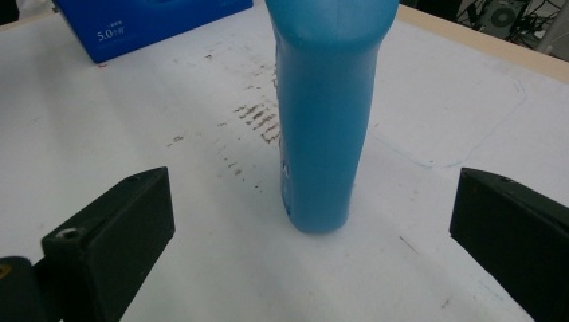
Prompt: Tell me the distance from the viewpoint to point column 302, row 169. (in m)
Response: 0.154 m

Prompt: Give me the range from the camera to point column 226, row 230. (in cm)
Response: 21.1 cm

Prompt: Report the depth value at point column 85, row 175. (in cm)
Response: 25.3 cm

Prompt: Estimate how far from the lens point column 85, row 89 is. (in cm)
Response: 33.6 cm

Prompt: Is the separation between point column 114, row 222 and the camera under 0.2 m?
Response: Yes

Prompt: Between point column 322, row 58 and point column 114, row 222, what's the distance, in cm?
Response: 8.0 cm

